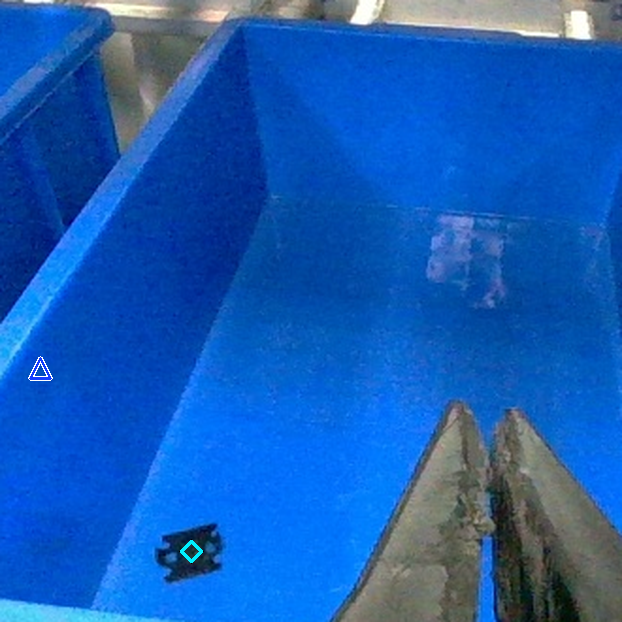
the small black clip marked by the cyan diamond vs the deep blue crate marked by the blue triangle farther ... small black clip
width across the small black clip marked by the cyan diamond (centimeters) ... 3.8
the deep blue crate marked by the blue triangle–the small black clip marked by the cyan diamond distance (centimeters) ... 14.8
